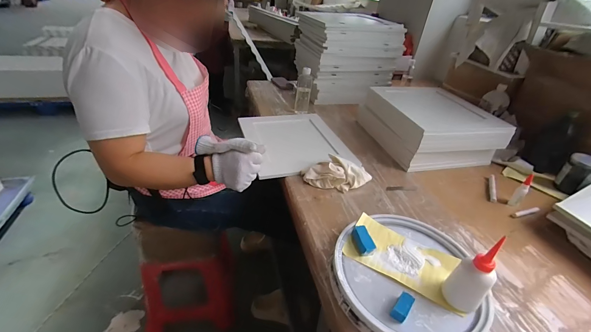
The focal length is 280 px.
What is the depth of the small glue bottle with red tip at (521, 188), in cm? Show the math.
Endpoints: (533, 174), (511, 205)
True size ~ 10.8 cm
Size in pixels = sqrt((533 - 511)**2 + (205 - 174)**2) = 38 px
Distance from the camera = focal length * true size / size in pixels = 280 * 10.8 / 38 = 79.6 cm
